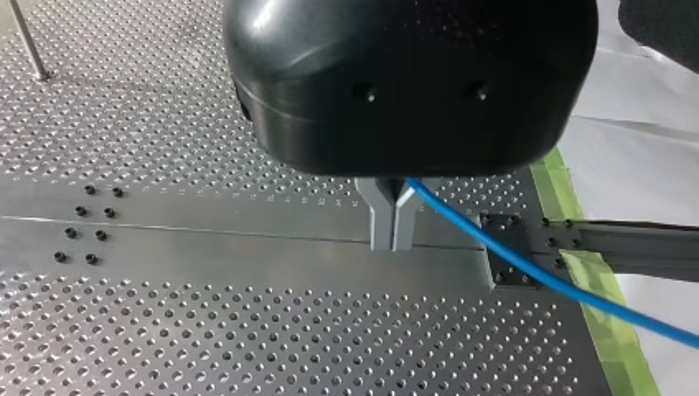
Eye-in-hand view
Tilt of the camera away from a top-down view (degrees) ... 42
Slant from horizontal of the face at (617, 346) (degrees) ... 2
